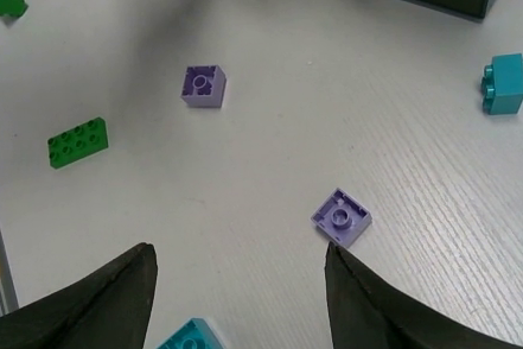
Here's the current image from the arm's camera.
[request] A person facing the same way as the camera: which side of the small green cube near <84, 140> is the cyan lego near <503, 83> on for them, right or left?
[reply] Right.
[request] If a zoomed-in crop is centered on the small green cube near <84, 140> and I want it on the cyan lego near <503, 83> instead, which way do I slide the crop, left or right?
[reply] Right.
